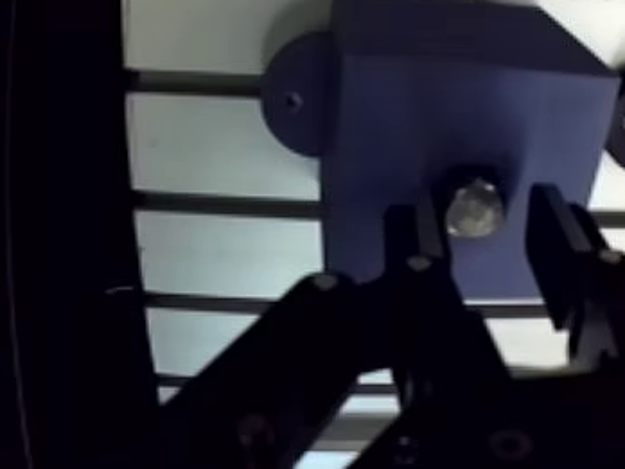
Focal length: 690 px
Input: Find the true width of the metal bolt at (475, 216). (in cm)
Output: 1.5 cm
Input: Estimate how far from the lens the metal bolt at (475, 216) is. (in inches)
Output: 7.0 in
